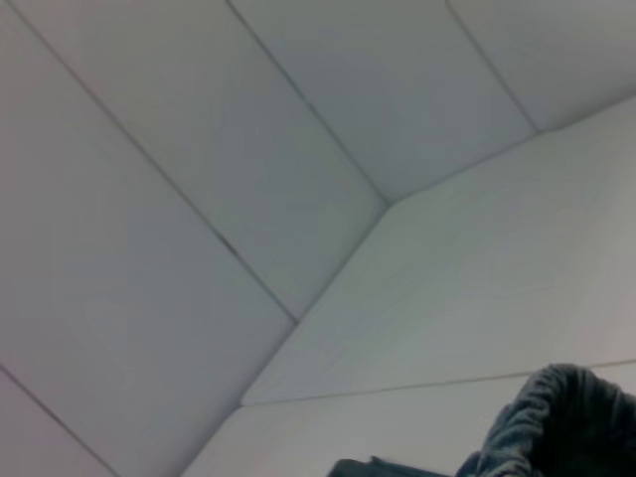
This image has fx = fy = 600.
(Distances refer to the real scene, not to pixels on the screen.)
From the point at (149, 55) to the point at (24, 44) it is 19.5 centimetres.
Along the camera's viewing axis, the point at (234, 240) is 106.7 centimetres out.
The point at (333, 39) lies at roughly 104.2 centimetres from the camera.
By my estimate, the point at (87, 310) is 90.8 centimetres from the camera.
